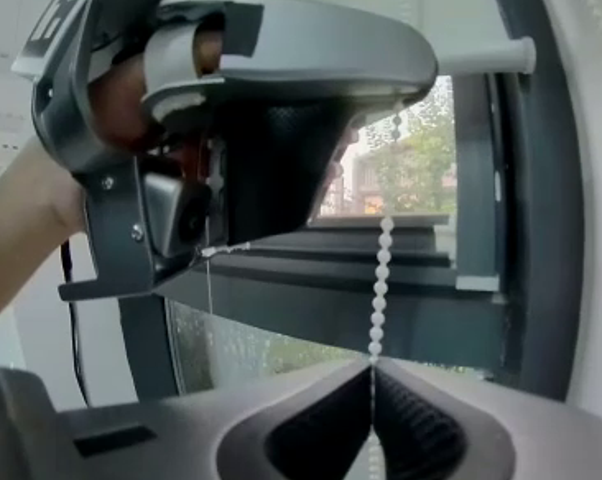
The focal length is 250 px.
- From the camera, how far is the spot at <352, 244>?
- 21.6 centimetres.
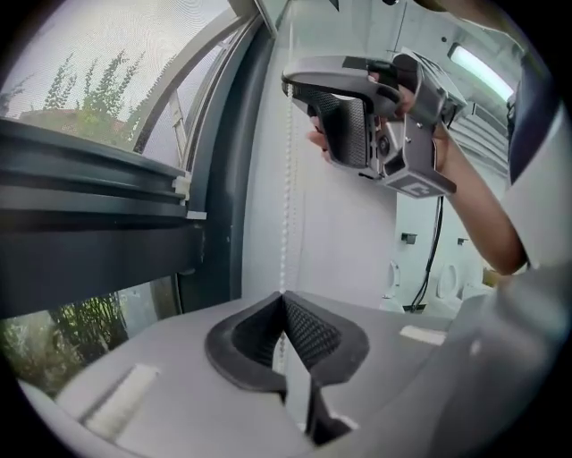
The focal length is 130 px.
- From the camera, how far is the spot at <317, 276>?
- 19.5 centimetres.
